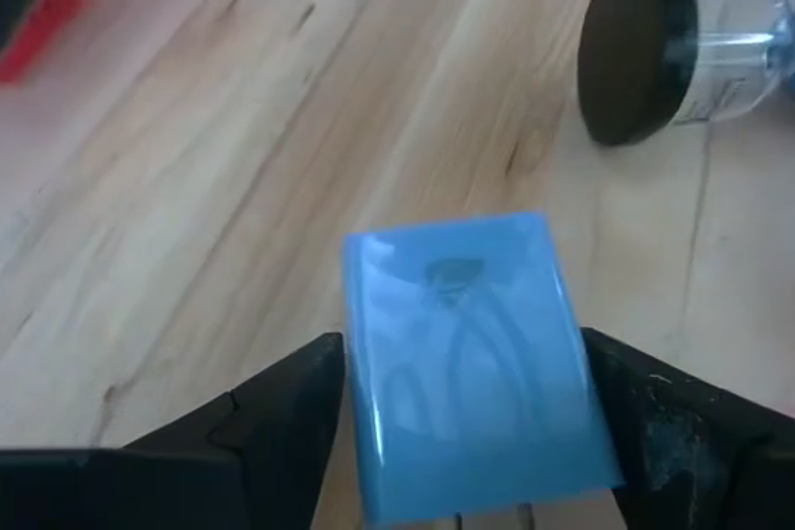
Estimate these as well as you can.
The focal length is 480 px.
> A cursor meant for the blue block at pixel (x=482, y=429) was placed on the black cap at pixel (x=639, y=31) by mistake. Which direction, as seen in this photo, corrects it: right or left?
left
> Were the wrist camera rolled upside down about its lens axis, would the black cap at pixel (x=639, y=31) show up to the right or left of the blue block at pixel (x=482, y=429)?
left
